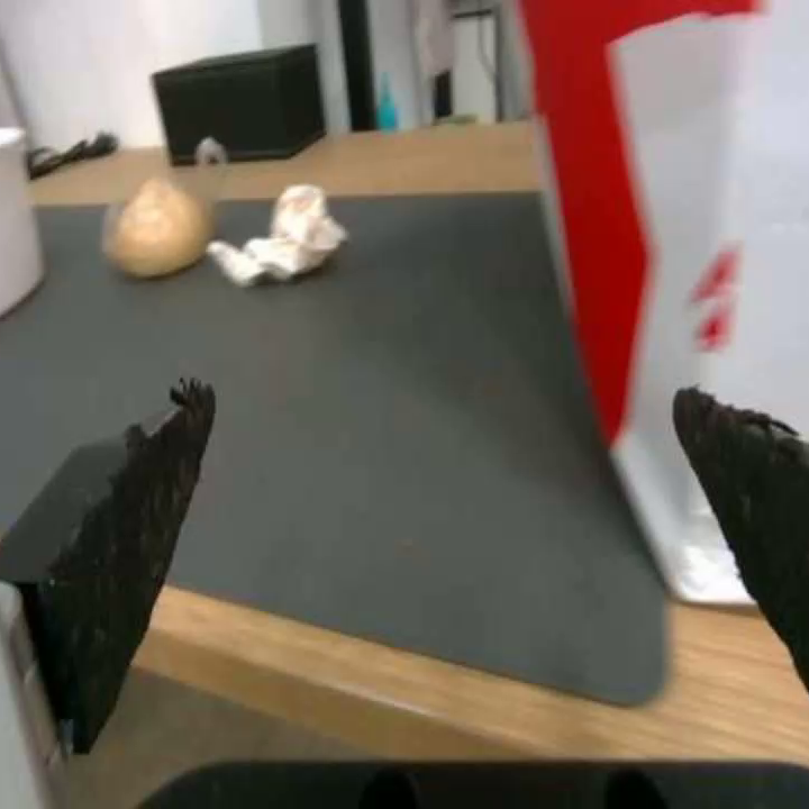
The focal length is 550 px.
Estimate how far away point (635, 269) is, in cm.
17.1
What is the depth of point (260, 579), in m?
0.208
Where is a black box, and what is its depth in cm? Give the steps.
Location: (257, 102)
Edge pixels: (162, 117), (320, 98)
Apparent size = sqrt((320 - 162)^2 + (117 - 98)^2) = 159 px
True size: about 22.1 cm
Distance from the camera = focal length * true size / apparent size = 550 * 22.1 / 159 = 76.4 cm
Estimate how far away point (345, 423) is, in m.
0.271
